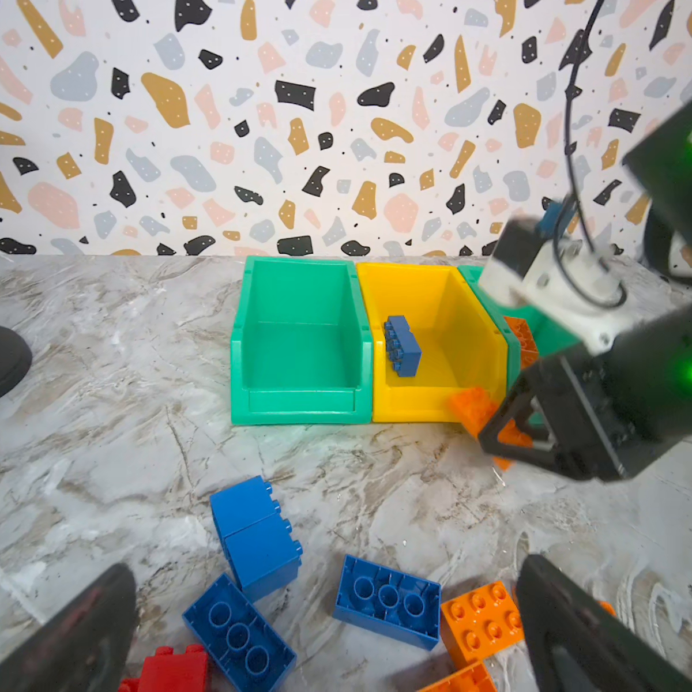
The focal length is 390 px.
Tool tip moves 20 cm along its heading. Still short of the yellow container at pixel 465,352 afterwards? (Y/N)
Y.

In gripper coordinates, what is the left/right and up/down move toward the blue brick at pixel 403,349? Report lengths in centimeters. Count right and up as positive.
(+8.0, -8.3)

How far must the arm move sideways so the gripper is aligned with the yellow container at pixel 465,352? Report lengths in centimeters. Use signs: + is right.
+14.5

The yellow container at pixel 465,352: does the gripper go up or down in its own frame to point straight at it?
down

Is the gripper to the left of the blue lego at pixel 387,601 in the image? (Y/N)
Y.

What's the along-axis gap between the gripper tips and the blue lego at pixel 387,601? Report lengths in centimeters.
9.3

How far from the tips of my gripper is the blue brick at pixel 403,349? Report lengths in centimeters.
31.8

